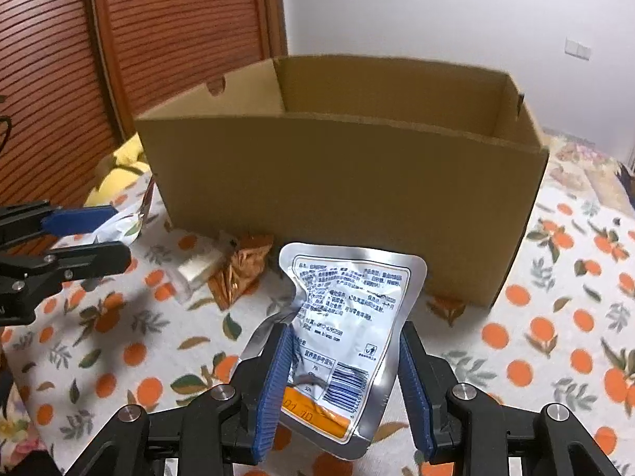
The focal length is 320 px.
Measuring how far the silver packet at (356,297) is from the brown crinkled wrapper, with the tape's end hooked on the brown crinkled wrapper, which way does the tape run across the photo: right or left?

Right.

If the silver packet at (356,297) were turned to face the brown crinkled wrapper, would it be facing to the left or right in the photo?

Left.

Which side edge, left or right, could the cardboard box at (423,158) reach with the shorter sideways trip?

Right.

